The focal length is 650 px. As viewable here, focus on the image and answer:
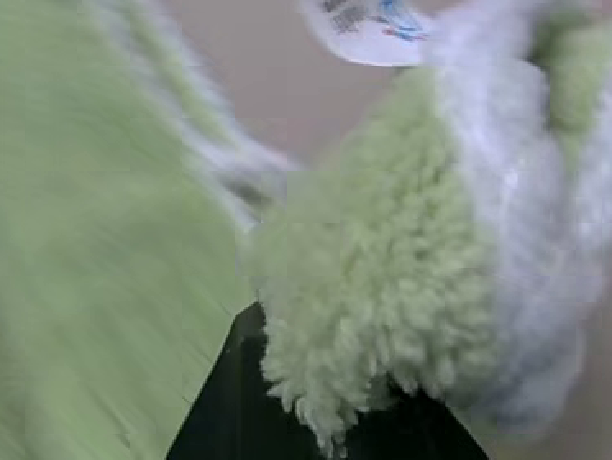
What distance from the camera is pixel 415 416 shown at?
64 mm

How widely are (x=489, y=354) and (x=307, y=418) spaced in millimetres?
18

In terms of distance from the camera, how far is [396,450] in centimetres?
6.2

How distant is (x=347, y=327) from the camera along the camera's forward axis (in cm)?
6.3

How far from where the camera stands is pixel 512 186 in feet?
0.210

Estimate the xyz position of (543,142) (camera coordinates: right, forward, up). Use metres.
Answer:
(0.023, 0.068, 0.009)

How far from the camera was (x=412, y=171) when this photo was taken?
67 mm

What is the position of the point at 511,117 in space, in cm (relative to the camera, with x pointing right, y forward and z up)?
(2.0, 6.8, 1.1)

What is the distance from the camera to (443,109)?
2.67 inches

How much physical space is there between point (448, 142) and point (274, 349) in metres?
0.027

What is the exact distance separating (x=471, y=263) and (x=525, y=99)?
0.064 ft

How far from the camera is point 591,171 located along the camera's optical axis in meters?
0.074

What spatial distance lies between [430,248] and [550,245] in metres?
0.012

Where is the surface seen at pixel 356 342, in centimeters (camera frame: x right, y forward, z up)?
(0.5, 6.3, -1.1)

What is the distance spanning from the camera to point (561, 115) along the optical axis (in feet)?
0.264

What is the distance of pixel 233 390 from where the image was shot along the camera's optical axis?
0.064m

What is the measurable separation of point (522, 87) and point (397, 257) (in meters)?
0.023
